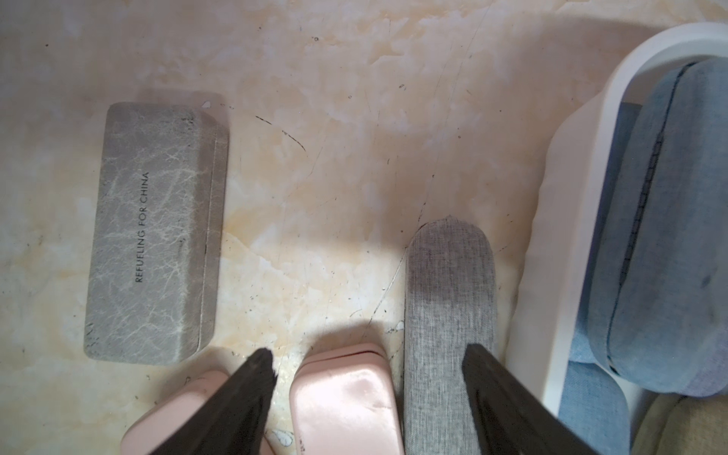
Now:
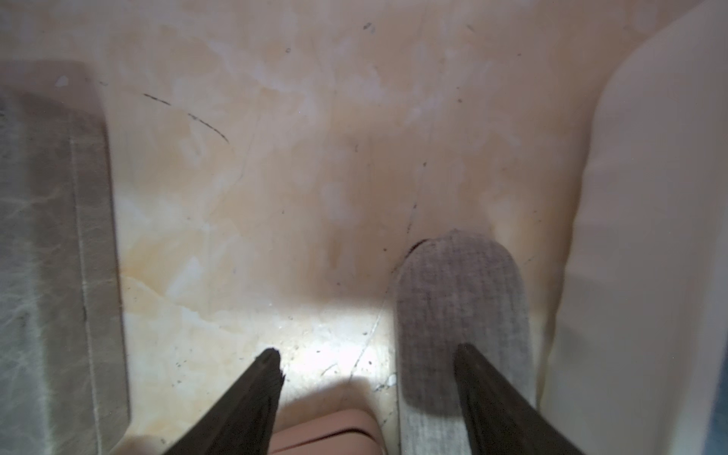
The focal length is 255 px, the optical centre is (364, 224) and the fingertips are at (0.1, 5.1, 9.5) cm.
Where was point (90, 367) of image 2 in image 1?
[203, 286]
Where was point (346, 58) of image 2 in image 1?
[386, 105]
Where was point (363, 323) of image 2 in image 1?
[383, 281]
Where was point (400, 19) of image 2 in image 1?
[423, 83]
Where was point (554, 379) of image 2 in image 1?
[516, 332]
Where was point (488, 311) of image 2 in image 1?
[467, 265]
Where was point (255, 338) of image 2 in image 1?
[307, 284]
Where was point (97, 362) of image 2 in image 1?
[206, 284]
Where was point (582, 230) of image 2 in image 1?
[537, 227]
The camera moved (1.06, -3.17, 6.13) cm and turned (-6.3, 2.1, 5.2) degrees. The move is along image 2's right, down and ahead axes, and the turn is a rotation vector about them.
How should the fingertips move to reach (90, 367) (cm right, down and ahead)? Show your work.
In image 1: (203, 286)
Lens distortion: small
With the camera's turn undone = (203, 286) rotated by (6.3, -2.1, -5.2) degrees = (199, 273)
Disparity in x = 199 − 90 = 109 px
Pixels from centre = 199 − 364 = -165 px
Depth = (focal length × move right − pixels from centre × move ahead) ÷ disparity = (255 × 1.06 − (-165) × 6.13) ÷ 109 = (270.3 − (-1011.45)) ÷ 109 = 1281.75 ÷ 109 = 11.8 cm
Right of the camera ≈ -12.7 cm
Down from the camera ≈ 6.2 cm
From the fingertips = (right, down, depth) − fingertips = (-12.7, 6.2, 11.8) − (0.1, 5.1, 9.5) = (-12.8, 1.1, 2.3) cm
Is that point where the fingertips would close? no
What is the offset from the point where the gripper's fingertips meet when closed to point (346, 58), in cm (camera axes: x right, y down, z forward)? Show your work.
In image 1: (386, 105)
Lens distortion: small
With the camera's turn undone = (386, 105) rotated by (6.3, -2.1, -5.2) degrees = (365, 68)
Disparity in x = 365 − 346 = 19 px
Pixels from centre = 365 − 364 = 1 px
Depth = (focal length × move right − pixels from centre × move ahead) ÷ disparity = (255 × 1.06 − 1 × 6.13) ÷ 19 = (270.3 − 6.13) ÷ 19 = 264.17 ÷ 19 = 13.9 cm
Right of the camera ≈ -1.0 cm
Down from the camera ≈ -8.4 cm
From the fingertips = (right, down, depth) − fingertips = (-1.0, -8.4, 13.9) − (0.1, 5.1, 9.5) = (-1.1, -13.5, 4.4) cm
Is that point where the fingertips would close? no
